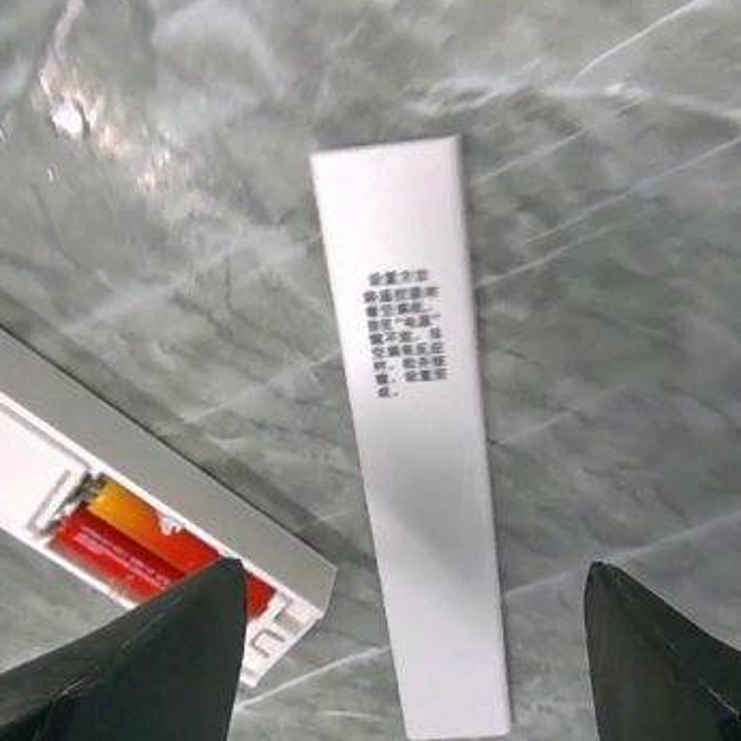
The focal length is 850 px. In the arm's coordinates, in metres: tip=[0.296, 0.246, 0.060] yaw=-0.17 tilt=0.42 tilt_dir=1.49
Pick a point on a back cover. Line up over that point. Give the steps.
Back cover: at (422, 431)
Where the gripper would land: (426, 467)
Error right in the image ≈ -0.001 m
Error up in the image ≈ 0.009 m
Image right, in the arm's axes = (cos(yaw), sin(yaw)) = (cos(-0.17), sin(-0.17)) = (0.986, -0.169)
Image up, in the arm's axes = (-sin(yaw), cos(yaw)) = (0.169, 0.986)
Move = error right · image right + error up · image up = -0.001 · (0.986, -0.169) + 0.009 · (0.169, 0.986) = (0.001, 0.009) m
New position = tip + move = (0.296, 0.246) + (0.001, 0.009) = (0.297, 0.255) m
Distance to move = √(0.001² + 0.009²) = 0.009 m
Lined up before moving (within 0.02 m)? 0.009 < 0.02, so yes
